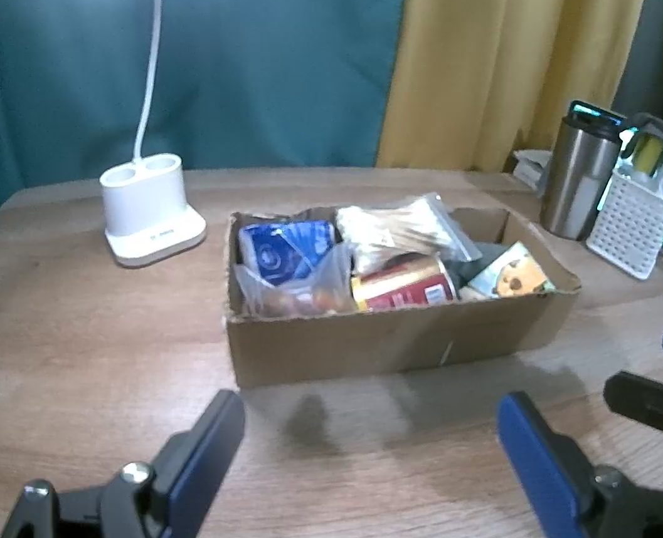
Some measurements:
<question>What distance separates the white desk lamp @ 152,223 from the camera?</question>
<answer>approx. 37.0 centimetres</answer>
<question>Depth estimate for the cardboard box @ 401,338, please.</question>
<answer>approx. 23.1 centimetres</answer>
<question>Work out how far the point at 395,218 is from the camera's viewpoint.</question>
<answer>approx. 27.8 centimetres</answer>
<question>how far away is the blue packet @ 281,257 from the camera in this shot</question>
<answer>approx. 29.2 centimetres</answer>
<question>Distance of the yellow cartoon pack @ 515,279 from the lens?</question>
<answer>approx. 25.2 centimetres</answer>
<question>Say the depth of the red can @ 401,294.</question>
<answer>approx. 23.6 centimetres</answer>
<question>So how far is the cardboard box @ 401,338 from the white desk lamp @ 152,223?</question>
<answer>approx. 28.5 centimetres</answer>
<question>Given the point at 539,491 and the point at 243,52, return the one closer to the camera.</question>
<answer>the point at 539,491</answer>
